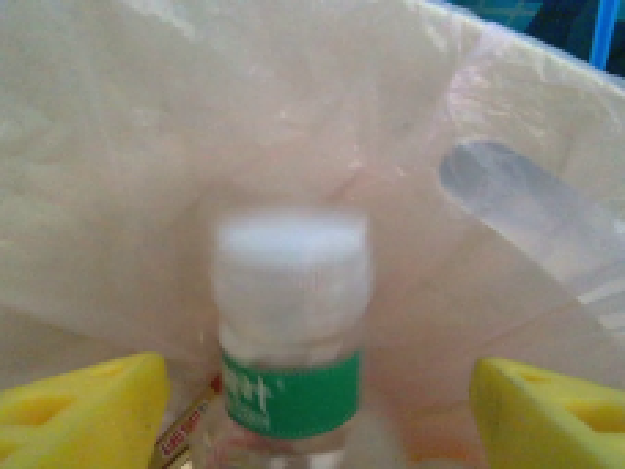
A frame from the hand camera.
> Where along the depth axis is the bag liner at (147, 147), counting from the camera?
11.6 centimetres
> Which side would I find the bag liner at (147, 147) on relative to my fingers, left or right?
left
